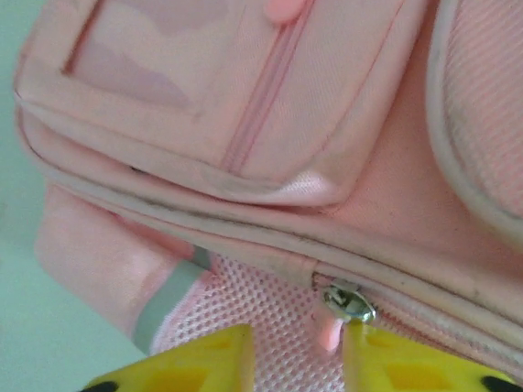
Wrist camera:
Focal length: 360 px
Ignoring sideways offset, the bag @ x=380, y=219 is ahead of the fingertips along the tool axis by 2.8 centimetres.
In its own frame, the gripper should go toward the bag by 2.5 centimetres to the right and 2.2 centimetres up.
